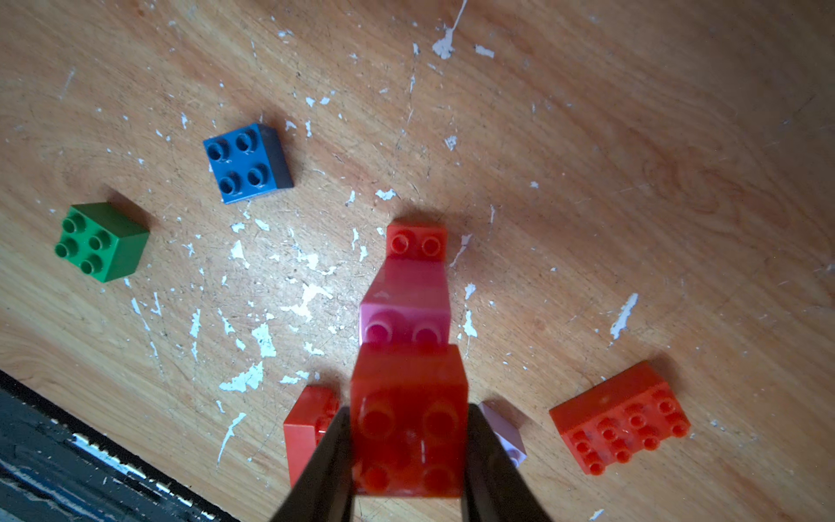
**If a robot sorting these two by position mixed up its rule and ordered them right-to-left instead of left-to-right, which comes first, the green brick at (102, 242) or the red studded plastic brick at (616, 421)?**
the red studded plastic brick

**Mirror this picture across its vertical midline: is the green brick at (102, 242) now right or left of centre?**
right

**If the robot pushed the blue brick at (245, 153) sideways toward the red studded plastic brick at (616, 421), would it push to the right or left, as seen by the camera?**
right

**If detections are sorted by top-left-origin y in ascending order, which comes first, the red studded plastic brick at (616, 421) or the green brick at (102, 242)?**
the green brick

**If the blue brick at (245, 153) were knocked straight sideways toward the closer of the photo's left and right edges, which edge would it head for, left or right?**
left

